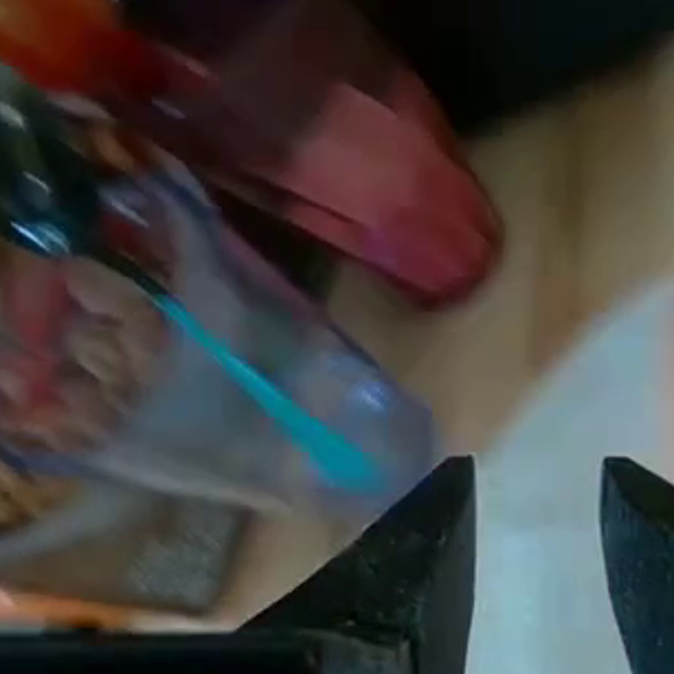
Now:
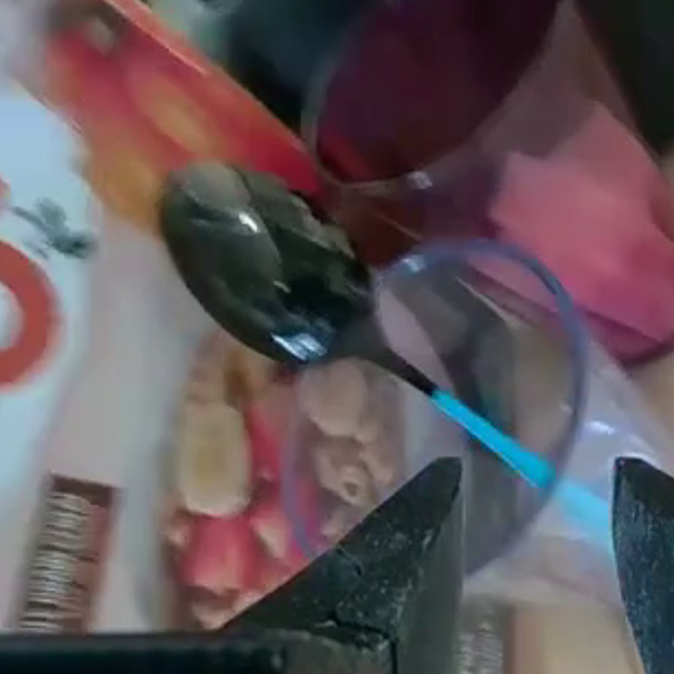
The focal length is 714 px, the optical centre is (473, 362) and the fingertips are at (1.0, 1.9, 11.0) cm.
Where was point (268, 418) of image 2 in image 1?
[25, 285]
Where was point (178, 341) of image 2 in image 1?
out of view
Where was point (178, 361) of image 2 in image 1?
out of view
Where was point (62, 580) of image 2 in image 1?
out of view
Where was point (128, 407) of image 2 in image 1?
out of view
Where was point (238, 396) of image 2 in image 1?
out of view
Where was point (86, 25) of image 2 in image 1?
out of view
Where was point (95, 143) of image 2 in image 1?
out of view
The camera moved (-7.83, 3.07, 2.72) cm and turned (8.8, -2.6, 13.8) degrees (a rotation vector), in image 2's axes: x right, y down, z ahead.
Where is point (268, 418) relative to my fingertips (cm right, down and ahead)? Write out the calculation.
Match in image 1: (25, 285)
Lens distortion: small
With the camera's turn undone = (25, 285) rotated by (-8.8, 2.6, -13.8) degrees = (74, 498)
Parallax in x = 74 - 268 = -194 px
Pixels from centre = 74 - 473 = -399 px
Depth = (focal length × move right - pixels from centre × move ahead) / parallax = (714 × (-7.83) - (-399) × 2.72) / (-194) = (-5590.62 - (-1085.28)) / (-194) = -4505.34 / (-194) = 23.2 cm
Right of the camera = (x - centre x) × depth / focal length = (268 - 473) × 23.2 / 714 = -6.7 cm
Down from the camera = (y - centre y) × depth / focal length = (418 - 362) × 23.2 / 714 = 1.8 cm
Offset = (right, down, depth) - fingertips = (-6.7, 1.8, 23.2) - (1.0, 1.9, 11.0) = (-7.7, -0.1, 12.2) cm
Would the fingertips close on that exact spot? no
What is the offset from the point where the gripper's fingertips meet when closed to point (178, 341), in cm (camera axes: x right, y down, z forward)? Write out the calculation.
Match in image 1: out of view, so can't triangulate
Estimated depth ≈ 20.9 cm
Right of the camera = (x - centre x) × depth / focal length = (178 - 473) × 20.9 / 714 = -8.6 cm
Down from the camera = (y - centre y) × depth / focal length = (341 - 362) × 20.9 / 714 = -0.6 cm
Offset = (right, down, depth) - fingertips = (-8.6, -0.6, 20.9) - (1.0, 1.9, 11.0) = (-9.6, -2.5, 9.9) cm
Would the fingertips close on that exact spot? no
